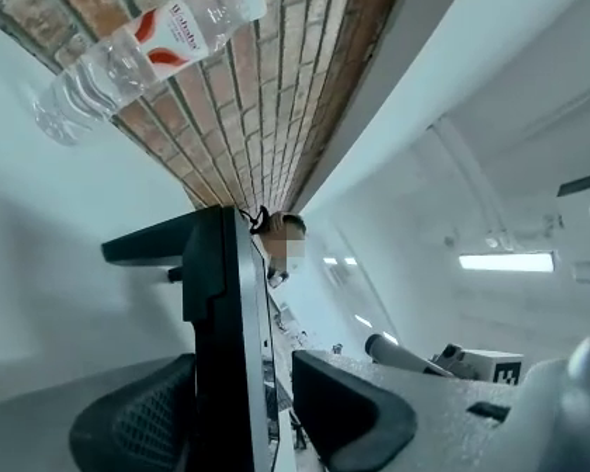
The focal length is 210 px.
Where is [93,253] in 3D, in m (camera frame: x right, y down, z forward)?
(-0.144, 0.011, 0.109)

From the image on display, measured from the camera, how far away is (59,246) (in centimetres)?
8.1

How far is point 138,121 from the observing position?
0.305 metres

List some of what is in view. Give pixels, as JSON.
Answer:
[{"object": "bottle label", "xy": [166, 33]}]

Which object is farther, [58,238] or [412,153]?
[412,153]

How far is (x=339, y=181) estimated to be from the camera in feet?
5.922

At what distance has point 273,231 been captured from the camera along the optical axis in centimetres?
111.5

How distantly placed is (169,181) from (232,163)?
1.020 feet

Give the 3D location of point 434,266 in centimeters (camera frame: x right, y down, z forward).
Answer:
(213.4, 41.8, 308.5)

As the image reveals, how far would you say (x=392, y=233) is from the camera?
133.26 inches

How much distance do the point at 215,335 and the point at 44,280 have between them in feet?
0.326

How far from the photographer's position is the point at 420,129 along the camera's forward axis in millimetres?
1858

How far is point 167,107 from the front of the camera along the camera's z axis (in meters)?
0.330

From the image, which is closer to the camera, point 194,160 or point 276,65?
point 276,65

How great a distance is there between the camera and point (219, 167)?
685 mm

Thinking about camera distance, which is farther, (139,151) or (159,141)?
(159,141)

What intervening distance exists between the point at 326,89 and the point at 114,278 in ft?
2.529

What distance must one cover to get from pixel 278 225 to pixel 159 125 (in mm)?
806
